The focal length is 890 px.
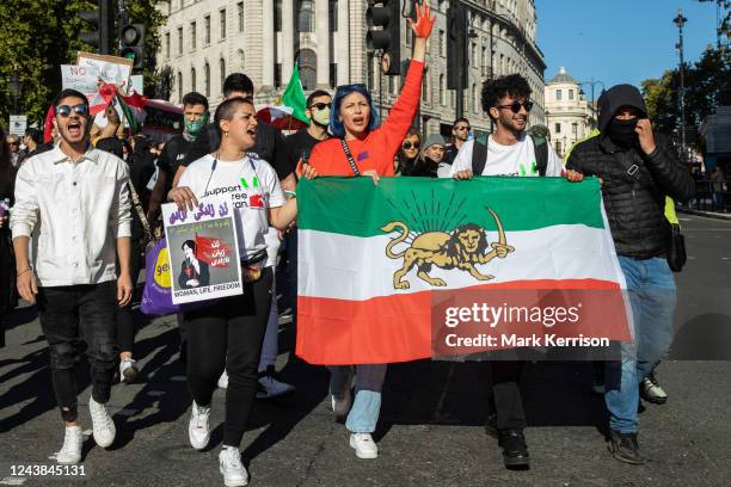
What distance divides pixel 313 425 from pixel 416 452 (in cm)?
86

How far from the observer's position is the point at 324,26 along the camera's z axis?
203 ft

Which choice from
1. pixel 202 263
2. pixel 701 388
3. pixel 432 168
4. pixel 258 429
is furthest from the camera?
pixel 432 168

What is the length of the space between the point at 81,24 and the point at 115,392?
36586 millimetres

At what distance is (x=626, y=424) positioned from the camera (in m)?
4.61

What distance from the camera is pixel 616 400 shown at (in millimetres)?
4652

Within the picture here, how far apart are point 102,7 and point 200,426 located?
27.6 ft

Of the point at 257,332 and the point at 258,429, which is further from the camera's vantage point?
the point at 258,429

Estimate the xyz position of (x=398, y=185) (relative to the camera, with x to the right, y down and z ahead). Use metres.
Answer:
(0.18, -0.32, 4.90)

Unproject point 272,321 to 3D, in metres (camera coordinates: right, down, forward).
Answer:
(-0.63, 0.53, 6.03)

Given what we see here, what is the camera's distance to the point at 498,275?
4.80 meters

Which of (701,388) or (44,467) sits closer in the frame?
(44,467)

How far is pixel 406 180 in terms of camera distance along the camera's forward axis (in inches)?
193

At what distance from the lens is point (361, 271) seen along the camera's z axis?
4852 millimetres

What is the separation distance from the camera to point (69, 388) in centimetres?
479

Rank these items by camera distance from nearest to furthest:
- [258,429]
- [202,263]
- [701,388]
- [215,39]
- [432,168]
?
[202,263] < [258,429] < [701,388] < [432,168] < [215,39]

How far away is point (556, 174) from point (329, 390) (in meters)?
2.42

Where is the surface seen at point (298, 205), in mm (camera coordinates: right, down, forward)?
(-370, -206, 4895)

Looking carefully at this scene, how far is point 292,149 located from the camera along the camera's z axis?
267 inches

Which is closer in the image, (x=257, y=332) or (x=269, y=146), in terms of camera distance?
(x=257, y=332)

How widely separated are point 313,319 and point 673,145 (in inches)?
87.2

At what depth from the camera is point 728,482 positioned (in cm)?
430

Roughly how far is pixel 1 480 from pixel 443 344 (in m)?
2.32
